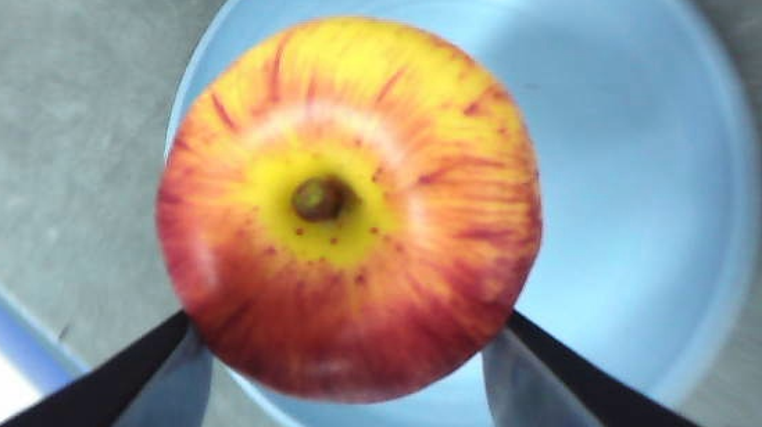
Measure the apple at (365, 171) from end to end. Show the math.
True span ≈ 6.4 cm
Edge pixels: (271, 387), (427, 33)
Span in the image = sqrt((427 - 271)^2 + (387 - 33)^2) = 387 px
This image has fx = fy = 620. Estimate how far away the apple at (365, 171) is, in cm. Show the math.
Depth = focal length * true span / span in the image = 620 * 6.4 / 387 = 10.3 cm
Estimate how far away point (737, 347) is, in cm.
21.7
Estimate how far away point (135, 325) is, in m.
0.273
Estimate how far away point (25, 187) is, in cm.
28.5
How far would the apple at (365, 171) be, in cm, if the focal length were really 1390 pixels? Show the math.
Depth = focal length * true span / span in the image = 1390 * 6.4 / 387 = 23.0 cm
